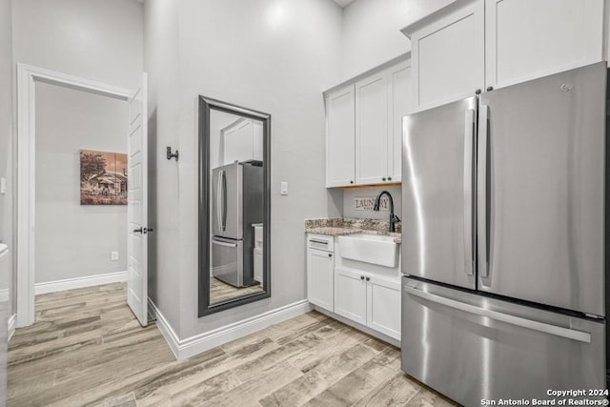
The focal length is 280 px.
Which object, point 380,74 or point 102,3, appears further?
point 102,3

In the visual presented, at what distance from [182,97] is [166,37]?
760mm

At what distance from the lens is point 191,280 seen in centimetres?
215

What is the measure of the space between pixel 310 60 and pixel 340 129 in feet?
2.66

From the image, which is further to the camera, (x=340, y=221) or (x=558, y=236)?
(x=340, y=221)

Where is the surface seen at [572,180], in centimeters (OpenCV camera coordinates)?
(118, -10, 122)

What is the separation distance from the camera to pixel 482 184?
1.45 m

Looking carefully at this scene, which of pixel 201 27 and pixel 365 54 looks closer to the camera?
pixel 201 27

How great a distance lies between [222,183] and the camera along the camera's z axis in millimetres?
2330

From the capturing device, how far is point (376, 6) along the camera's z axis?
10.0 ft

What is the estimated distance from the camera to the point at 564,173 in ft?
4.07

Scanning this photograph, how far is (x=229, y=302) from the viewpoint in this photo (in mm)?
2336

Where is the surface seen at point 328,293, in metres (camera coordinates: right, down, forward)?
(0.23, 0.87, 2.68)

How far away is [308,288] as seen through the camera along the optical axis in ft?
9.50

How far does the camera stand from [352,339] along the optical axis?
234cm

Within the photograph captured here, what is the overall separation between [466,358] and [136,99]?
3.43 meters

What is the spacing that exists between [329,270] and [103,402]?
183 centimetres

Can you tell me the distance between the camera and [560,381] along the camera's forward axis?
1.24 m

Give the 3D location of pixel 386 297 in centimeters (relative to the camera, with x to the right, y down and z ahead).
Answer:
(64, 74, 218)

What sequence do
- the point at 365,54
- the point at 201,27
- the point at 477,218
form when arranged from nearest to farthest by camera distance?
the point at 477,218 < the point at 201,27 < the point at 365,54

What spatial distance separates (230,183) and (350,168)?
4.09 ft

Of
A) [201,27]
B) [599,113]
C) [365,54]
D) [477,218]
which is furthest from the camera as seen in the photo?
[365,54]

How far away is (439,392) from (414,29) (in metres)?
2.39
